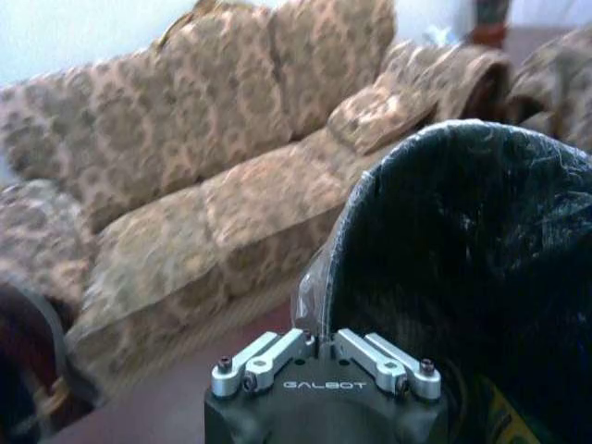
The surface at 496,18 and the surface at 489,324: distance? 246.1 cm
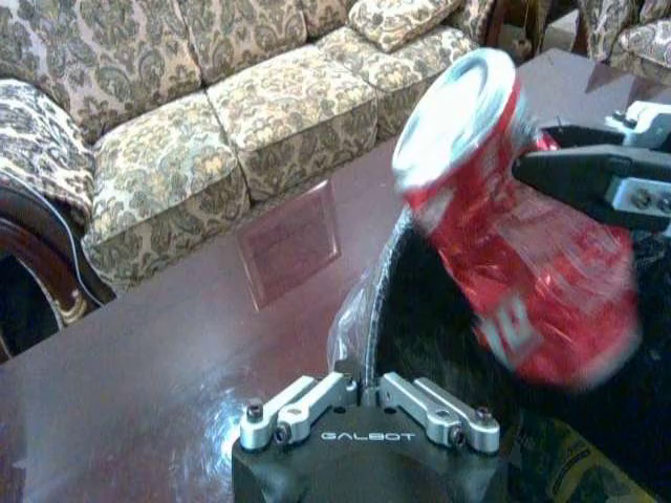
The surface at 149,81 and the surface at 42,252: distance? 69.7 cm
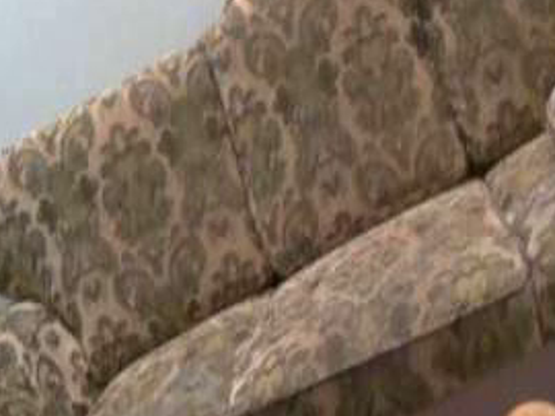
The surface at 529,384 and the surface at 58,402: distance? 129.7 cm
